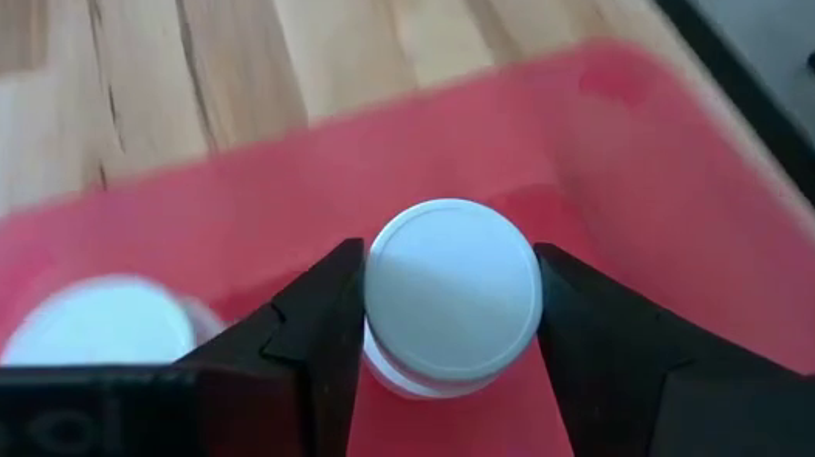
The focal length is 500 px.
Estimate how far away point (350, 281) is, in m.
0.085
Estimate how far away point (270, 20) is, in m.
0.233
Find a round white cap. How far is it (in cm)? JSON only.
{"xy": [454, 279], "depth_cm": 9.7}
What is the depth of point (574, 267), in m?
0.093
